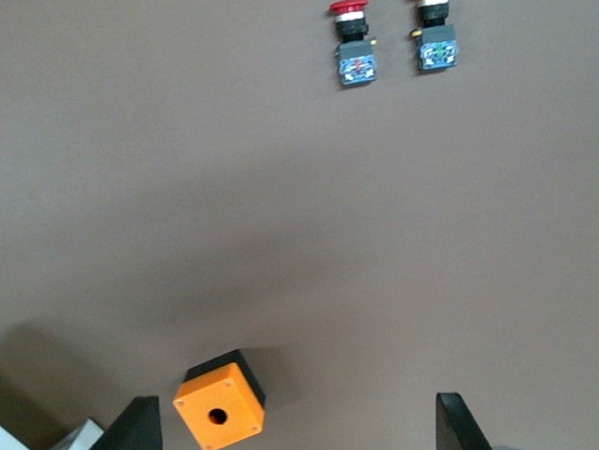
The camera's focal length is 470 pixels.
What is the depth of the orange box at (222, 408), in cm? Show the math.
Real span: about 9.6 cm
Edges: (204, 364), (236, 442)
Span in pixels = sqrt((236 - 204)^2 + (442 - 364)^2) = 84 px
Distance from the camera = focal length * real span / span in pixels = 470 * 9.6 / 84 = 53.7 cm
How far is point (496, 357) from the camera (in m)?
0.583
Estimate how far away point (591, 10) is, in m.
0.474
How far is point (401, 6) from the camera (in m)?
0.467
